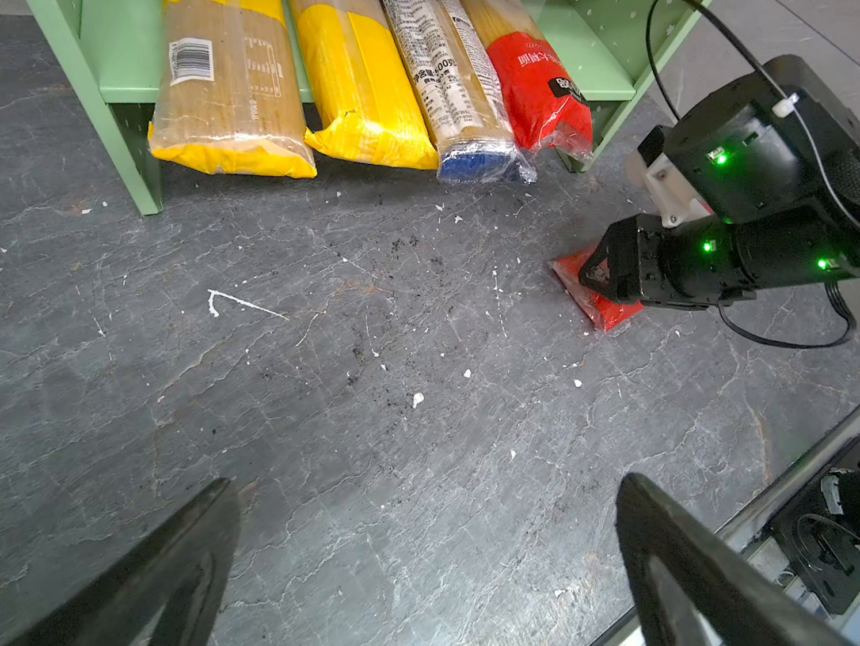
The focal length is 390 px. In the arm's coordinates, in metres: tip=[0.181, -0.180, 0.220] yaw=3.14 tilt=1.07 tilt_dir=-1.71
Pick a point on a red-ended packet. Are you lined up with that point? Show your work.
Red-ended packet: at (547, 109)
Spot straight below the gripper: (352, 540)
Error right in the picture ≈ 0.111 m
Error up in the picture ≈ 0.260 m
Picture right, in the arm's axes = (cos(yaw), sin(yaw)) = (cos(3.14), sin(3.14)) = (-1.000, 0.002)
Picture up, in the arm's axes = (-sin(yaw), cos(yaw)) = (-0.002, -1.000)
Move = error right × picture right + error up × picture up = 0.111 × (-1.000, 0.002) + 0.260 × (-0.002, -1.000) = (-0.112, -0.260) m
Target = tip + move = (0.181, -0.180) + (-0.112, -0.260) = (0.069, -0.440) m
Length of the move = √((-0.112)² + (-0.260)²) = 0.283 m
Lined up (within 0.02 m)? 0.283 ≥ 0.02, so no
